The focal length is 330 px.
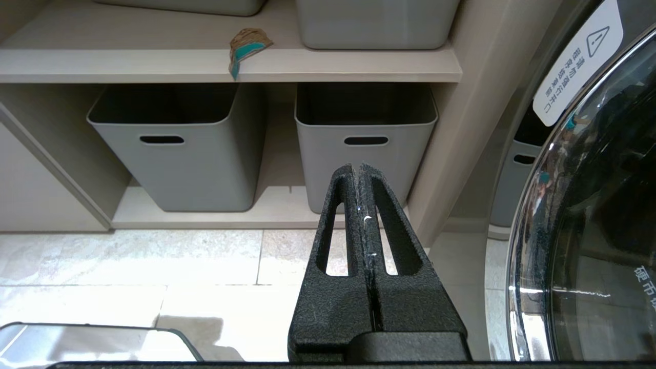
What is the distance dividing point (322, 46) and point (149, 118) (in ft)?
1.56

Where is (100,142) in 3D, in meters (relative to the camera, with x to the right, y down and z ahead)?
(-0.527, -0.099, 0.763)

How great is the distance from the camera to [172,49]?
530 millimetres

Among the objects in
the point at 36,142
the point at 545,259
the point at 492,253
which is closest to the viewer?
the point at 545,259

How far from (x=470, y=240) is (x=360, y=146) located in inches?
10.00

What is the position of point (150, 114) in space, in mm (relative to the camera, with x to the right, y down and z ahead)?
(-408, -163, 760)

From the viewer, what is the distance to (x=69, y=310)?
0.72 m

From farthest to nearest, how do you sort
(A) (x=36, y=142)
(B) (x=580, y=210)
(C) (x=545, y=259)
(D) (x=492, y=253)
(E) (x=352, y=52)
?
(A) (x=36, y=142), (E) (x=352, y=52), (D) (x=492, y=253), (C) (x=545, y=259), (B) (x=580, y=210)

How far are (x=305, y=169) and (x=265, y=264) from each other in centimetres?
26.1

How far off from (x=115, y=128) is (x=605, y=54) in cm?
67.4

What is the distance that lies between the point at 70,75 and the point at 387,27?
1.561ft

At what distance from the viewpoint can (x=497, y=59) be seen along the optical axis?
0.41m

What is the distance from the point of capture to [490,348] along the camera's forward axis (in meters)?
0.39

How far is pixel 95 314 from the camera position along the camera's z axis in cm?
71.1

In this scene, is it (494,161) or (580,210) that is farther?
(494,161)

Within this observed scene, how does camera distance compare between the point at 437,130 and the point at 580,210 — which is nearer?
the point at 580,210

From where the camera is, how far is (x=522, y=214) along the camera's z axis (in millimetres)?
317

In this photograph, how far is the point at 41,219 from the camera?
766 millimetres

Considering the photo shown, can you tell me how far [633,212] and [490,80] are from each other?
0.865ft

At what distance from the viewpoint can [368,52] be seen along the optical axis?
20.56 inches

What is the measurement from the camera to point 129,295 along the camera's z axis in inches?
29.02

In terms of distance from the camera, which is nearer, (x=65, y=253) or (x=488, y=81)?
(x=488, y=81)

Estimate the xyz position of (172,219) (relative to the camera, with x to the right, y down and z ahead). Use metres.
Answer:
(-0.385, 0.084, 0.820)
